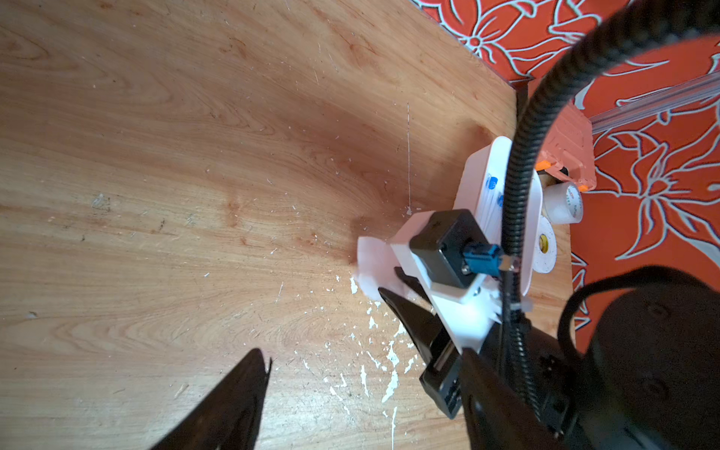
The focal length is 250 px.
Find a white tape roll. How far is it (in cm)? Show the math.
Pixel: (546, 249)
Opposite edges: (542, 273), (550, 223)
Span in the image = √((550 − 542)² + (273 − 223)²) = 51 px
Actual span ≈ 11.6 cm
Distance from the camera = focal length × actual span / span in the image = 250 × 11.6 / 51 = 56.9 cm
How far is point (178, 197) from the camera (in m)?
0.247
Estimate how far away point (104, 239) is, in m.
0.217
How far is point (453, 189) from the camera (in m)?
0.455
